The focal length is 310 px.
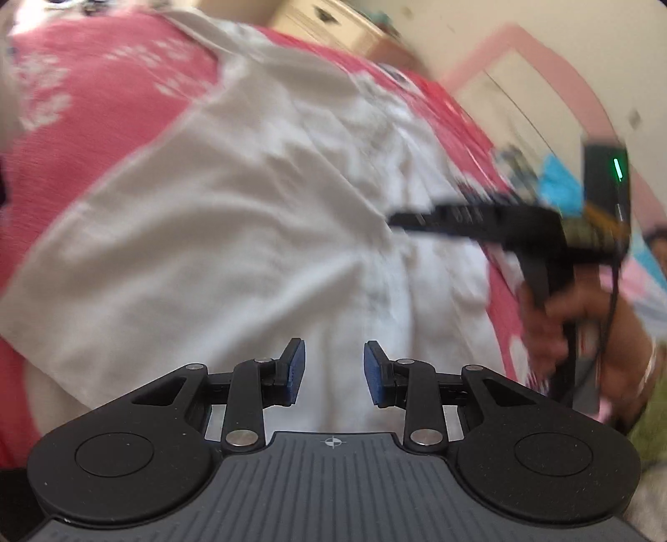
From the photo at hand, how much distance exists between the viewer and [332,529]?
0.122 ft

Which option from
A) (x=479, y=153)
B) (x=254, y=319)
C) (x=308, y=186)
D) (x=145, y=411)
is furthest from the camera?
(x=479, y=153)

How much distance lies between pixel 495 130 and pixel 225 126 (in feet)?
3.934

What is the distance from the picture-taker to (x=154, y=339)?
0.468 feet

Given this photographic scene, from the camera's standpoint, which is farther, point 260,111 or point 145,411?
point 260,111

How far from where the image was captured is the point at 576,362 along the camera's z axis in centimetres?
16.2

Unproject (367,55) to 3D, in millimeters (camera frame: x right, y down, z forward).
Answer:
(126, -827, 964)

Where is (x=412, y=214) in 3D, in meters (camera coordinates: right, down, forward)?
(0.056, -0.043, 0.216)

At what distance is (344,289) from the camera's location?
9.42 inches

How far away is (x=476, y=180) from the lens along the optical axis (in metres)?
0.677

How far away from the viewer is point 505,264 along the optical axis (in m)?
0.465

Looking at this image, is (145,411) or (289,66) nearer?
(145,411)

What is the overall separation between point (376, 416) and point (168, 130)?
26.6 centimetres

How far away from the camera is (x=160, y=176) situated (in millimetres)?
172

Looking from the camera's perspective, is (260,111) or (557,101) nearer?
(260,111)

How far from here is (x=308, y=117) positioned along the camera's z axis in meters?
0.333

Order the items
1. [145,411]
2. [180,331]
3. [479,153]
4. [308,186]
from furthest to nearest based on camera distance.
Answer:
[479,153] > [308,186] > [180,331] > [145,411]

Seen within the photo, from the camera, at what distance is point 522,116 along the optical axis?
96.4 cm

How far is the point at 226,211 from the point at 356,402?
0.510 ft

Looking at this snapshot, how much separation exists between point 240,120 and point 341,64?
42.8 cm

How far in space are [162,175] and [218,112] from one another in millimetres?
87

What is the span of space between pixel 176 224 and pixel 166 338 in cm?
7.1

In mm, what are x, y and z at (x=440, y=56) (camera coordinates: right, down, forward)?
(490, -1010, 1124)
